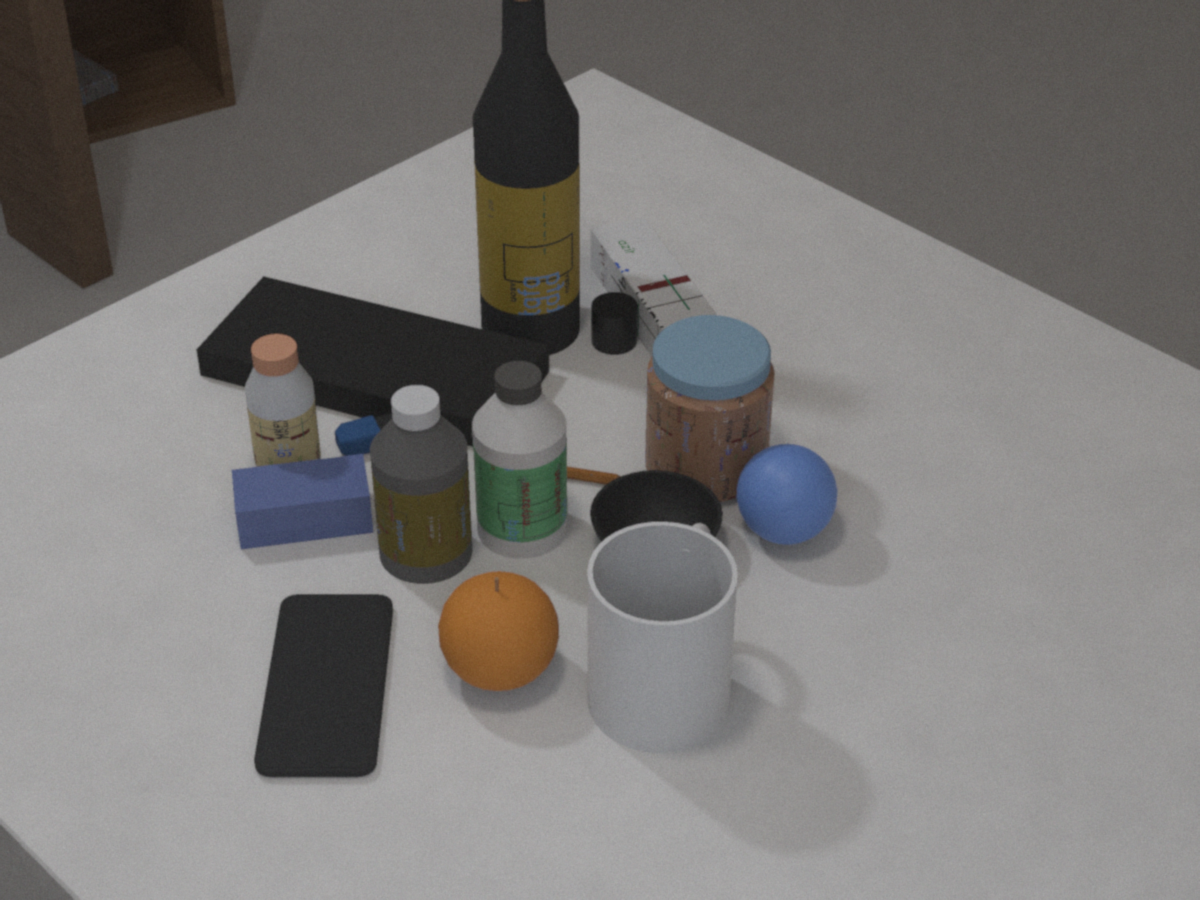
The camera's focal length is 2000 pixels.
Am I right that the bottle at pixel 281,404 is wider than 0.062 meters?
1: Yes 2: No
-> 2
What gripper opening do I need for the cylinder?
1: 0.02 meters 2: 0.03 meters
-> 2
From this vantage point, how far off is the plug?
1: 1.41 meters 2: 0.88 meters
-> 1
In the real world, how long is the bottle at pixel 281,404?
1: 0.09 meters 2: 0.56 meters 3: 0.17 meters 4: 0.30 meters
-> 1
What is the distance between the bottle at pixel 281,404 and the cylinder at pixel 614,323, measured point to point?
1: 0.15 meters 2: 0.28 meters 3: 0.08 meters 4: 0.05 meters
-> 2
